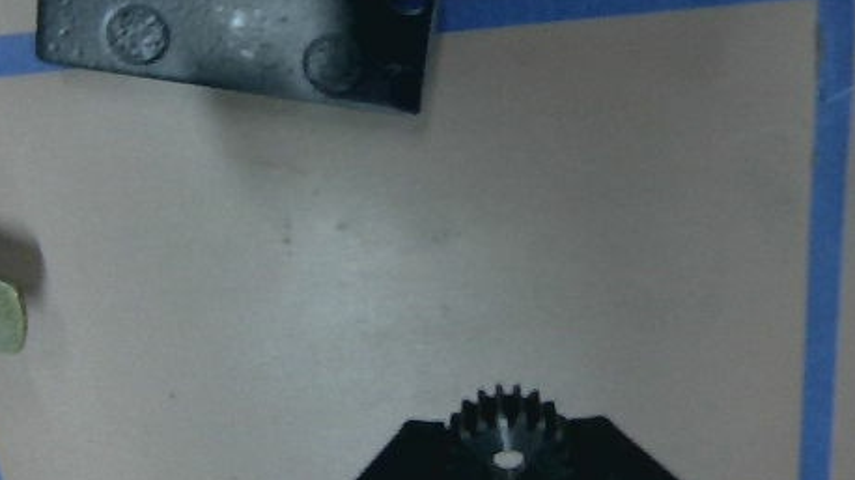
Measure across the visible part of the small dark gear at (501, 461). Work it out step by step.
Real size ≈ 1.8 cm
Opposite edges: (450, 461), (566, 461)
Apparent size = 566 - 450 = 116 px
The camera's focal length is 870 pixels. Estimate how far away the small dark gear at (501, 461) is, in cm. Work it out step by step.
Distance = focal length * real size / apparent size = 870 * 1.8 / 116 = 13.5 cm
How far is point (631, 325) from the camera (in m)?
0.24
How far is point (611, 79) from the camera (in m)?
0.22
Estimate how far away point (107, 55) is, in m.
0.20
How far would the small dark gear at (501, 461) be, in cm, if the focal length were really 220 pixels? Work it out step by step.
Distance = focal length * real size / apparent size = 220 * 1.8 / 116 = 3.4 cm
